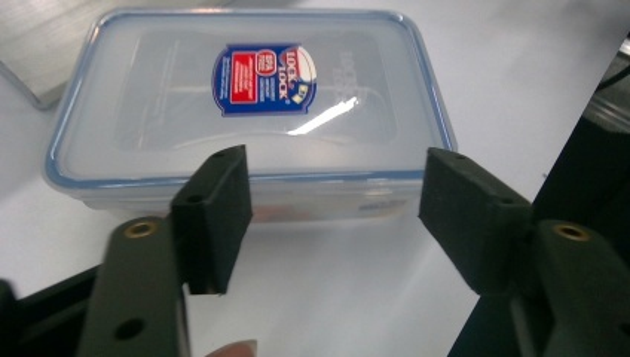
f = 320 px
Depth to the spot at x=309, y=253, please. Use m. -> 0.195 meters
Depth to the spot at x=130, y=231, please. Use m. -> 0.072 meters
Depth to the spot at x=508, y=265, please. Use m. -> 0.079 meters
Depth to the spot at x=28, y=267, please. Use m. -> 0.181 meters
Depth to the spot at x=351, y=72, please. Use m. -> 0.176 meters
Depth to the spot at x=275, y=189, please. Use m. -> 0.149 meters
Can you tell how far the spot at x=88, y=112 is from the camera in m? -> 0.158 meters
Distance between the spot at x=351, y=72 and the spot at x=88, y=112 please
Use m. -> 0.136 meters
